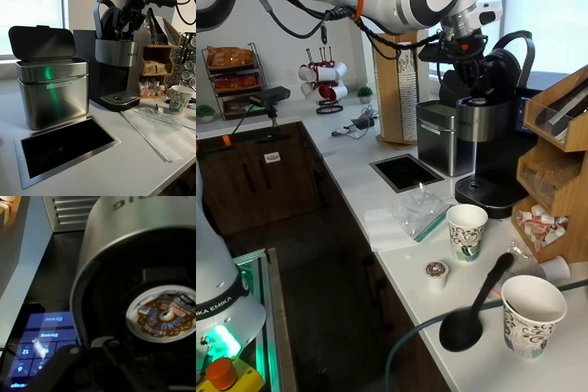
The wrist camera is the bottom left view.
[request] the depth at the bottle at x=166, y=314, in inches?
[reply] 6.2 inches
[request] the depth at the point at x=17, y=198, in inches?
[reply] 14.1 inches
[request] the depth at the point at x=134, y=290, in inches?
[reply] 5.8 inches
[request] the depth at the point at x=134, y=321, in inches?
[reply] 6.3 inches
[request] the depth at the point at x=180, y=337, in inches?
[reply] 6.6 inches
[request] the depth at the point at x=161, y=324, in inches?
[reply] 6.4 inches
